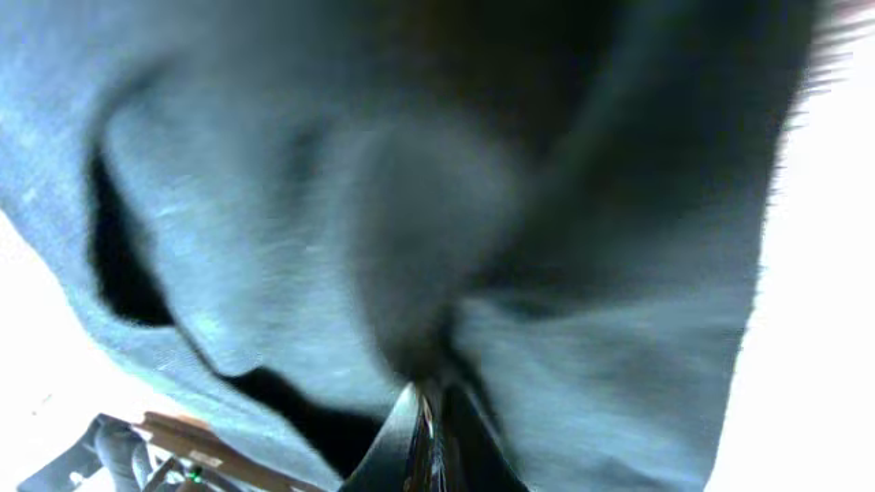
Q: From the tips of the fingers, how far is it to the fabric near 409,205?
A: roughly 46 millimetres
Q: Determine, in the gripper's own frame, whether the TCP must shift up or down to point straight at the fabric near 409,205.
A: up
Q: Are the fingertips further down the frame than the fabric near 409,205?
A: yes
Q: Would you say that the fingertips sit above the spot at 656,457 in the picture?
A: yes
